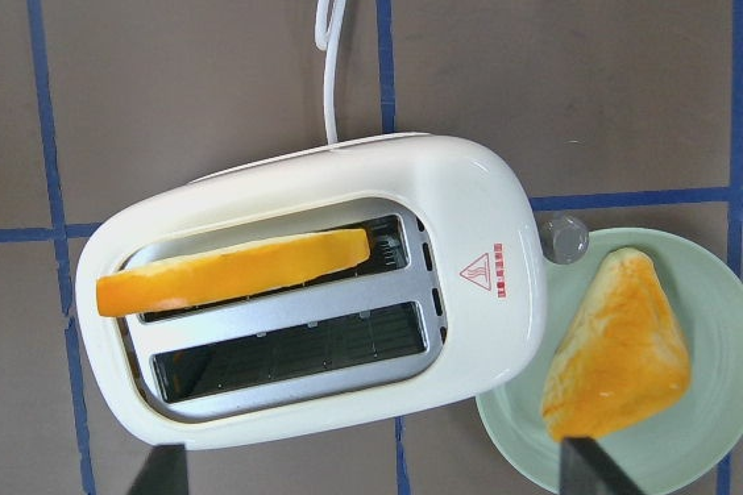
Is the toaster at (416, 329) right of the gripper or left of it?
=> right
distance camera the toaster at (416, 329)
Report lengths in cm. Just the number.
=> 30.2
